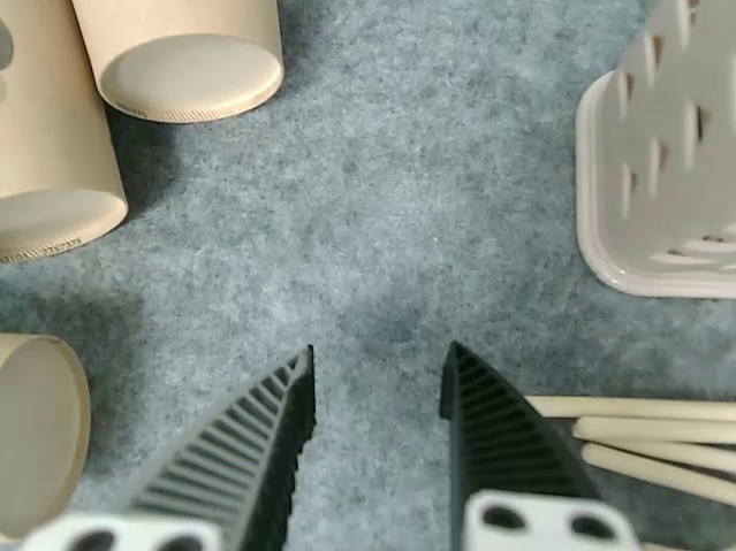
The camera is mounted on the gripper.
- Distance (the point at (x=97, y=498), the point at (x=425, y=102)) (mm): 158
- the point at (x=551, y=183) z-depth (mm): 155
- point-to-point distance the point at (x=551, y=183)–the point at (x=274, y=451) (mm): 111
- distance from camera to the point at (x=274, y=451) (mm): 93
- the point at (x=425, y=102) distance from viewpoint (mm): 160
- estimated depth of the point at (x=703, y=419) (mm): 135
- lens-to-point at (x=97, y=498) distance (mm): 161
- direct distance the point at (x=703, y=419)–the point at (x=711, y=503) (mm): 28
